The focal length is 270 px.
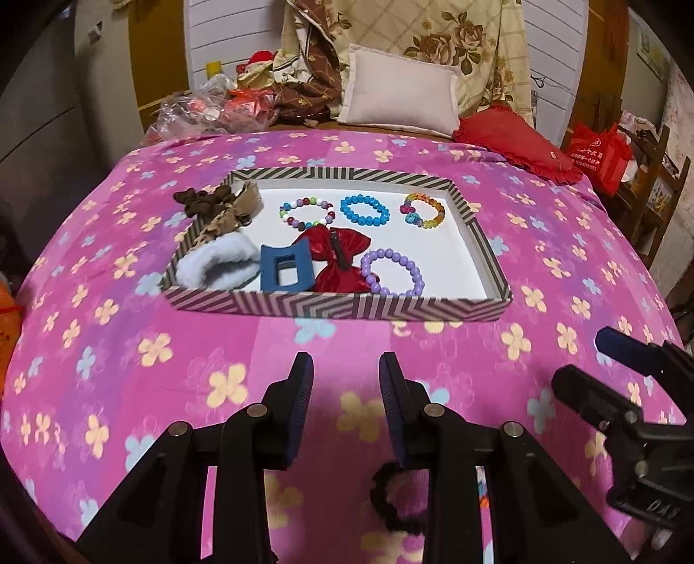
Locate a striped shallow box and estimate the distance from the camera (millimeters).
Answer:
[329,305], 215 millimeters

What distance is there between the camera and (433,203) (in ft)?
1.165

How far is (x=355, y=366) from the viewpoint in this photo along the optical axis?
208mm

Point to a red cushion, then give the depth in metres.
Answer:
(515,143), 0.558 metres

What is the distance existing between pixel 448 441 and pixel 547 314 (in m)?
0.274

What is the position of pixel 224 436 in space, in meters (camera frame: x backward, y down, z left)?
(-0.063, 0.042, 0.036)

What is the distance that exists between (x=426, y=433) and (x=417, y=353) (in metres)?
0.149

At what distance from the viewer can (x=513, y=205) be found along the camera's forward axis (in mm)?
396

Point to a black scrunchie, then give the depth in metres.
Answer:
(392, 498), 0.141 metres

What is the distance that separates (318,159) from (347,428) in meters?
0.448

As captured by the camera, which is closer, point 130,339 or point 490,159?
point 130,339

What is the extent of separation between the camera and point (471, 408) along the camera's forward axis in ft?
0.602

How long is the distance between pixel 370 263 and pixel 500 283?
0.136 m

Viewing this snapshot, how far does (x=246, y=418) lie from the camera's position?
2.84 inches

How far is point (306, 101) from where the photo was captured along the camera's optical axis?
0.665 metres

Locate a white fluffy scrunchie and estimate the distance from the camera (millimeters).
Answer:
(212, 260), 211 millimeters

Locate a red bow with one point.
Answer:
(336, 256)

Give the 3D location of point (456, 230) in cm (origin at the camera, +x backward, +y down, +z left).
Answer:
(-32.7, -8.1, -14.5)

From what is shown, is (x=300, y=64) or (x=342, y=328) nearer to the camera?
(x=342, y=328)

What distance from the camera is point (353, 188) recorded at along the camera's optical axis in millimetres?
367

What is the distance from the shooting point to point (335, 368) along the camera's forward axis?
0.205 m

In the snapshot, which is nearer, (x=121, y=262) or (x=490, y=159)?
(x=121, y=262)
